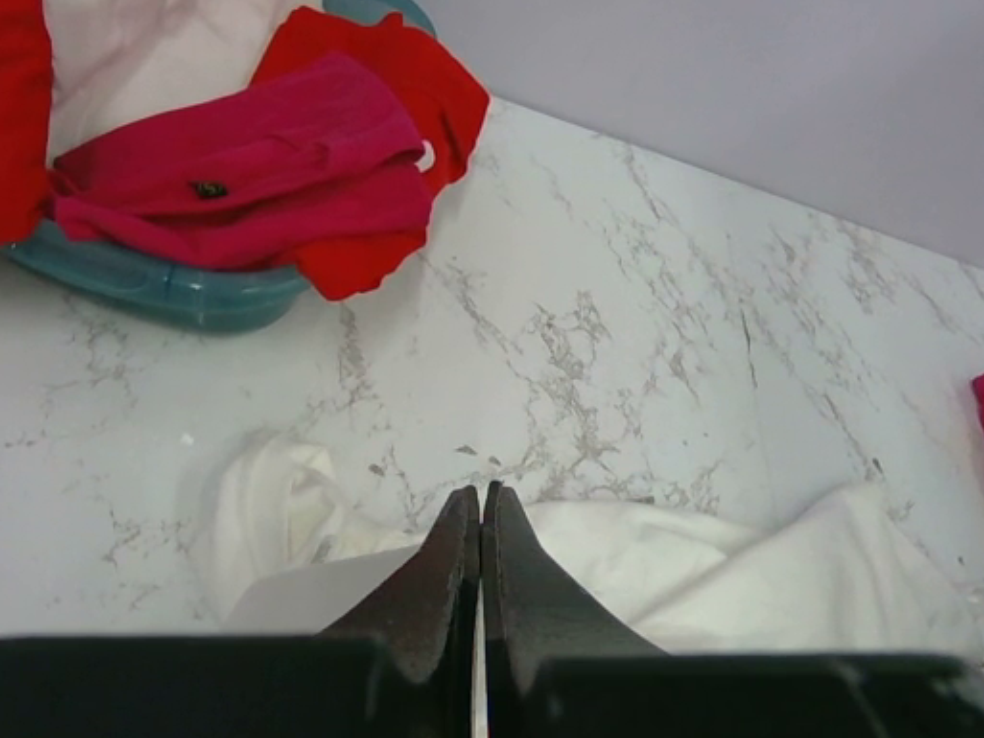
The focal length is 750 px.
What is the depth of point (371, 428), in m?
0.479
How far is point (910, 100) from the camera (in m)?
0.688
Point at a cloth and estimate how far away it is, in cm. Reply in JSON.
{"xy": [277, 165], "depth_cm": 44.4}
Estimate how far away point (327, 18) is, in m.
0.584
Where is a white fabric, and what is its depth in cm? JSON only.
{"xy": [158, 31], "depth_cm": 51.9}
